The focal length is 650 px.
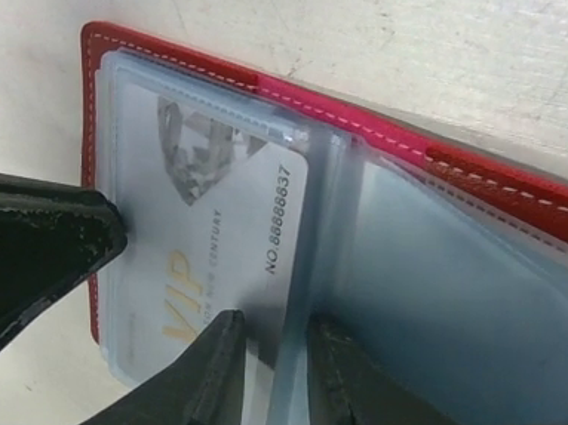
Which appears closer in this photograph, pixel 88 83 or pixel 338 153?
pixel 338 153

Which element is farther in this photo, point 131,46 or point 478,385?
point 131,46

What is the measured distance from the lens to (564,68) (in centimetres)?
10.2

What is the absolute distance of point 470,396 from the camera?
0.123m

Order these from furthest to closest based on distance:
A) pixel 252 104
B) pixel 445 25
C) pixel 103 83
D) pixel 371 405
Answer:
pixel 103 83, pixel 252 104, pixel 445 25, pixel 371 405

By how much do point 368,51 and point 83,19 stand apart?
0.289 ft

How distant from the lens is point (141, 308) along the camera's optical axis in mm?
176

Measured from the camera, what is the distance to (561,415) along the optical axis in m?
0.111

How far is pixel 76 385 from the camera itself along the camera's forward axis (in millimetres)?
248

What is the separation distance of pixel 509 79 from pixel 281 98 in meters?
0.048

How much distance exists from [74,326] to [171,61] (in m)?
0.119

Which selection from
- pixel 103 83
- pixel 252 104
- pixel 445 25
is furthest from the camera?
pixel 103 83

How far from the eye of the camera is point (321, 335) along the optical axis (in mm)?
124

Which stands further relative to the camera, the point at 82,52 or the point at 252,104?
the point at 82,52

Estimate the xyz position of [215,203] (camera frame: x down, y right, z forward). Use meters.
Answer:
(-0.002, -0.015, 0.147)

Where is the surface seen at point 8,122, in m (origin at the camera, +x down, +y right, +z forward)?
(-0.030, -0.092, 0.215)

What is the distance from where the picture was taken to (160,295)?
0.169m

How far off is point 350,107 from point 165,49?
53 millimetres

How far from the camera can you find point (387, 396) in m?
0.092

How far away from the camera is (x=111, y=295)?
0.183 metres

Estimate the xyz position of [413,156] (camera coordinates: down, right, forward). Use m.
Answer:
(-0.010, 0.024, 0.122)

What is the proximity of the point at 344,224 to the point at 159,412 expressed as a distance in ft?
0.206

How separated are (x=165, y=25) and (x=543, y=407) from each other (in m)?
0.117
